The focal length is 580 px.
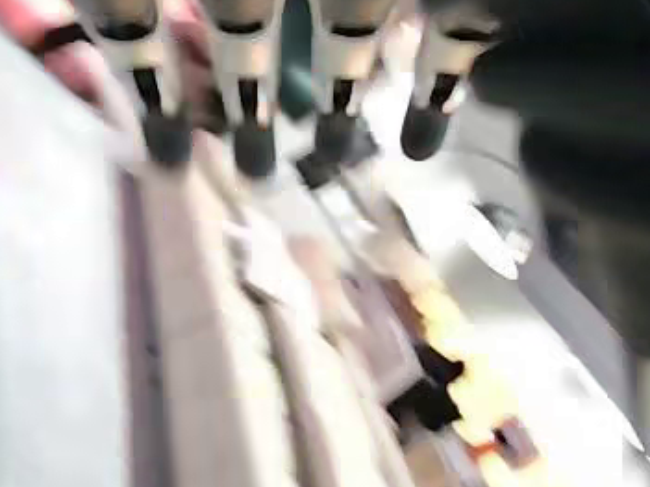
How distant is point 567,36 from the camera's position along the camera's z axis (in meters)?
0.06

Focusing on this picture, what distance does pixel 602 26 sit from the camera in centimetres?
5.4

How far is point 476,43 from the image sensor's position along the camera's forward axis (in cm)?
15.1

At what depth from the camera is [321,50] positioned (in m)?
0.14

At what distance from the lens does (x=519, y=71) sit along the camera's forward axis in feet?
0.20

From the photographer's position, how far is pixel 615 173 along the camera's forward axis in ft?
0.20

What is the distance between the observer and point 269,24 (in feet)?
0.42

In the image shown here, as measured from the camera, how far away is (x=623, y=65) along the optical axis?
0.05 metres
